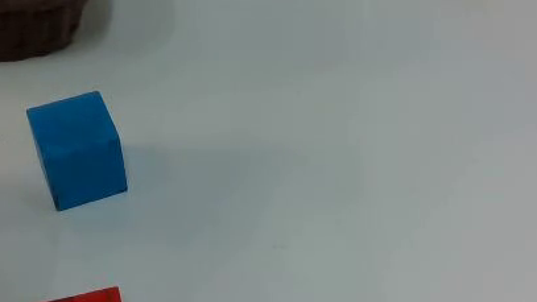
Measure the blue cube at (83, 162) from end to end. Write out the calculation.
Real size: about 6.5 cm
Opposite edges: (65, 99), (94, 199)
Apparent size = sqrt((94 - 65)^2 + (199 - 99)^2) = 104 px
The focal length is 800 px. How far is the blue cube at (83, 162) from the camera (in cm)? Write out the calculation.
Distance = focal length * real size / apparent size = 800 * 6.5 / 104 = 50.0 cm
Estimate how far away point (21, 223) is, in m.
0.512
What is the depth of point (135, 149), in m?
0.551
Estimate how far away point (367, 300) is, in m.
0.463
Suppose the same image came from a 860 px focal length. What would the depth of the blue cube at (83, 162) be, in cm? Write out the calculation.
Distance = focal length * real size / apparent size = 860 * 6.5 / 104 = 53.8 cm
